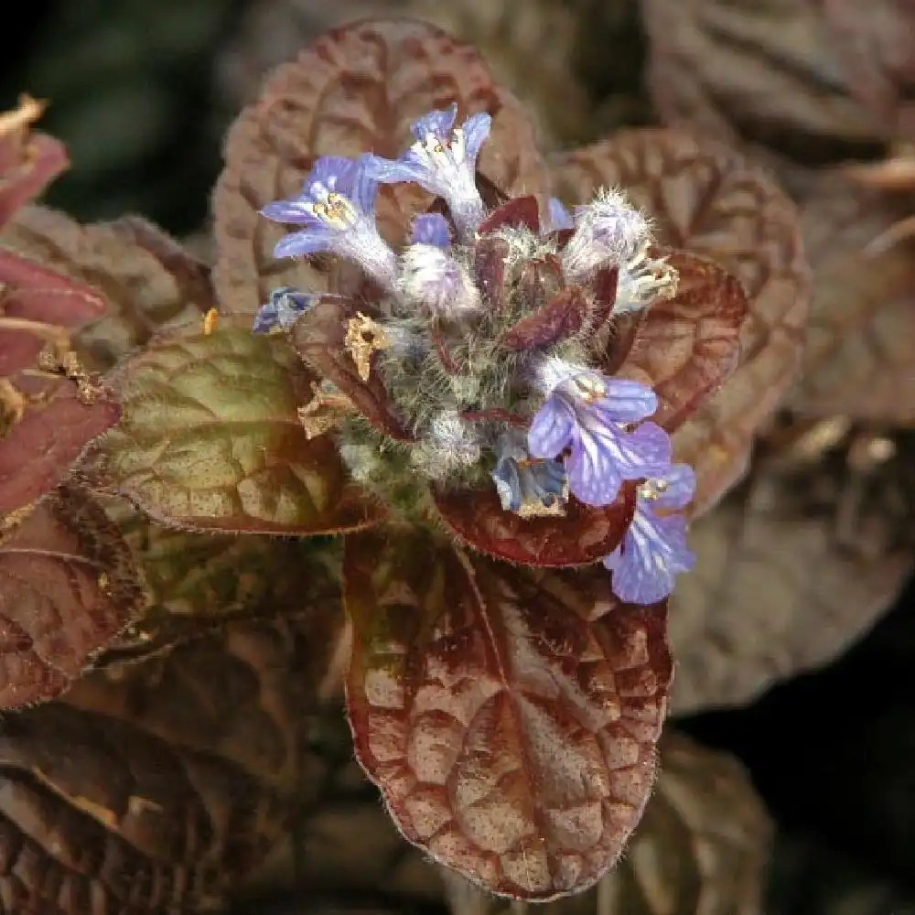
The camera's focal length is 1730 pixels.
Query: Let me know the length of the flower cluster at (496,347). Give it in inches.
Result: 2 in
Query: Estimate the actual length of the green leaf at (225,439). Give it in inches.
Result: 1 in
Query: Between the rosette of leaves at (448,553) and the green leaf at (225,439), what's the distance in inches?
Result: 1 in
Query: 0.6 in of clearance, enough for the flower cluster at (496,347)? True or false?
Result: false
